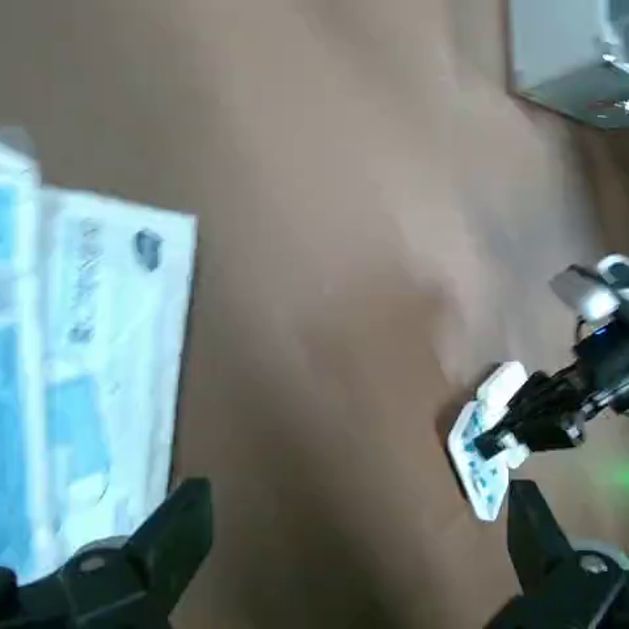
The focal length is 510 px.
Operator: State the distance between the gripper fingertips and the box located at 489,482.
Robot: 420 millimetres.
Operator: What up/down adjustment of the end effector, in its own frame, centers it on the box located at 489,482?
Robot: Down 169 millimetres.
